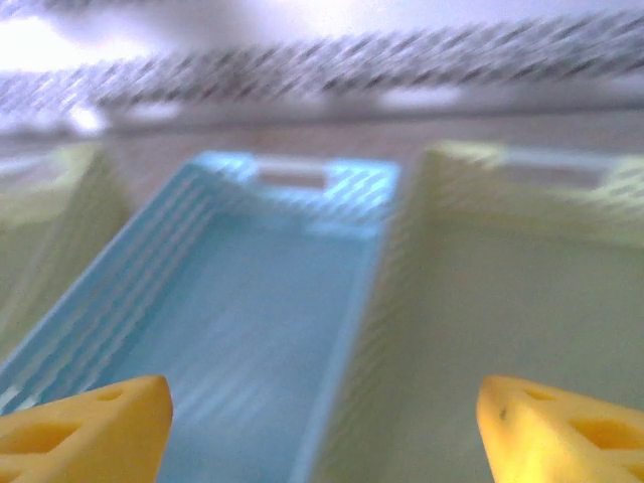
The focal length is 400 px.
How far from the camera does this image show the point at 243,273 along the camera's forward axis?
1.238 ft

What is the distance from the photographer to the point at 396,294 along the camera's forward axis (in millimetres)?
315

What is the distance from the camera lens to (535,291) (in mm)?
313

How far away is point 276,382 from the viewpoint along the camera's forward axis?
29.7 cm

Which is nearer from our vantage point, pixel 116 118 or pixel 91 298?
pixel 91 298

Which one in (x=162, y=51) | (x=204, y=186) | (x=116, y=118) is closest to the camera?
(x=204, y=186)

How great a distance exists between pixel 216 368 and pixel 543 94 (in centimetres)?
48.7

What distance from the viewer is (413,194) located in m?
0.330

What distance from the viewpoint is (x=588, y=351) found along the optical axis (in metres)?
0.275

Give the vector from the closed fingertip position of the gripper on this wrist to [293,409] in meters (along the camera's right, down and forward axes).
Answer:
(-0.021, 0.081, 0.189)

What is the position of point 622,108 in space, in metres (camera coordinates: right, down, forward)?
(0.365, -0.168, 0.477)

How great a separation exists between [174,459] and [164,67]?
49.4 centimetres

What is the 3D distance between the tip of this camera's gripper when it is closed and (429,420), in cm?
20.1

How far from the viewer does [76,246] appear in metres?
0.370

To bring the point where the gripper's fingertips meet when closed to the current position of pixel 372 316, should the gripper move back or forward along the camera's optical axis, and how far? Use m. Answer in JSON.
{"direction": "forward", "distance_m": 0.148}

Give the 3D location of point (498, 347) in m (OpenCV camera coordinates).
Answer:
(0.129, 0.074, 0.288)

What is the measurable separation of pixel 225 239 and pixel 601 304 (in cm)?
33.6

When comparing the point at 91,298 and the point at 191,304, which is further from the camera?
the point at 191,304

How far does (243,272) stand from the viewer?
1.242 feet

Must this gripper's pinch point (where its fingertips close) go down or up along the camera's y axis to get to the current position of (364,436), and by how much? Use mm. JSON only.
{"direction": "down", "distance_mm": 89}

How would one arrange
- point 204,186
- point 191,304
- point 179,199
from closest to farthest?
point 191,304
point 179,199
point 204,186

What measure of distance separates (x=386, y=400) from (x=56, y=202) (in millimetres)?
448

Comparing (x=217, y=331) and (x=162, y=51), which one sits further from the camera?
(x=162, y=51)

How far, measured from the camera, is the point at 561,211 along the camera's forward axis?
33.2 centimetres

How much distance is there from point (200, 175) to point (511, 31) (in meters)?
0.381

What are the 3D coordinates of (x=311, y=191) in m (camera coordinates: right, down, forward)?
(-0.010, -0.052, 0.381)

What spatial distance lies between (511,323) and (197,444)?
0.808ft
